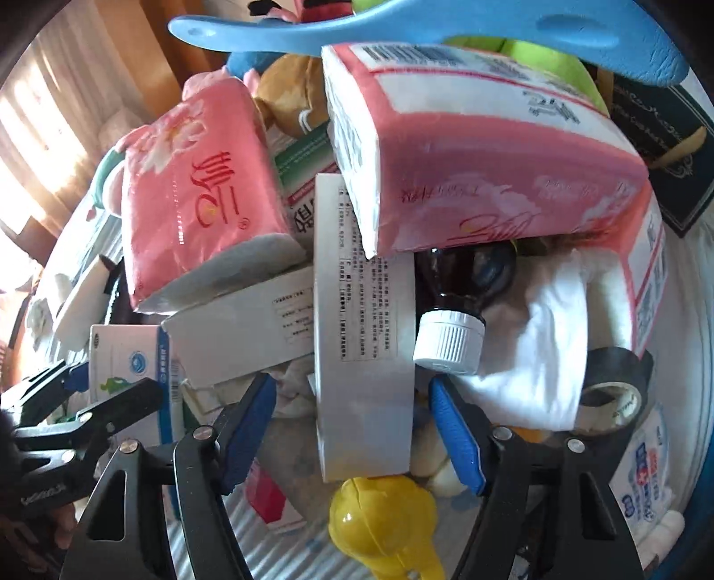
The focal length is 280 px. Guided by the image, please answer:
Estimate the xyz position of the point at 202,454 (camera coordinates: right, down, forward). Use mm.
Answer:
(-43, 43, 62)

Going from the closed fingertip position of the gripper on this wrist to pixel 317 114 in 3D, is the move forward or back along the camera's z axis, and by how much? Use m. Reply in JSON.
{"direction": "forward", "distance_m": 0.026}

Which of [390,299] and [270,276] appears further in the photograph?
[270,276]

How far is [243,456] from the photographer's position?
0.249ft

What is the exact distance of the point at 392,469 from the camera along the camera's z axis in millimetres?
107

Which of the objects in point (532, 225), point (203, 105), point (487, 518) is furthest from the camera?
point (203, 105)

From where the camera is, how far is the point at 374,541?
74 mm

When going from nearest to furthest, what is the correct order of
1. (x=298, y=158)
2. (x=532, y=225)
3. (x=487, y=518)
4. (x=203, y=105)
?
1. (x=487, y=518)
2. (x=532, y=225)
3. (x=203, y=105)
4. (x=298, y=158)

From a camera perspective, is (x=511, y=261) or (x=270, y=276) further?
(x=270, y=276)

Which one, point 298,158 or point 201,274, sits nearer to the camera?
point 201,274

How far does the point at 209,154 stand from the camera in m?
0.102

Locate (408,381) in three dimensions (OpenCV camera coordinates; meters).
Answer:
(0.024, 0.032, 0.110)

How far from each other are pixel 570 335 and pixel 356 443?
99 mm

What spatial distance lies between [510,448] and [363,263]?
0.086 metres

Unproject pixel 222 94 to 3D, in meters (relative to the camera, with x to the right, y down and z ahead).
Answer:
(-0.070, -0.115, 0.106)

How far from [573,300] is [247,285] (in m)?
0.148

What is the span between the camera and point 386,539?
7.6cm

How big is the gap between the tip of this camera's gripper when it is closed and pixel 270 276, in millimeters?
65

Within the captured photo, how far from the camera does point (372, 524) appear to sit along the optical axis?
77mm

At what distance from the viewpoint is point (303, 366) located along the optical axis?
0.416ft

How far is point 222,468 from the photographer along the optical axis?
0.062 meters

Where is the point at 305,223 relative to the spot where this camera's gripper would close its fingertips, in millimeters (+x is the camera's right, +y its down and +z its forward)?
(-26, -81, 16)

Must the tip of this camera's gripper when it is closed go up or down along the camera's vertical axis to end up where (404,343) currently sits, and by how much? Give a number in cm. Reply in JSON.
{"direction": "up", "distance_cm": 2.1}

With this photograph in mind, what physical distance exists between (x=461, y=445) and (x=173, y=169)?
0.167 m

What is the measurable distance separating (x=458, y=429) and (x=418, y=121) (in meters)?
0.093

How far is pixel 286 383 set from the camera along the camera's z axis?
5.00 inches

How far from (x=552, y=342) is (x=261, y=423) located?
0.119 meters
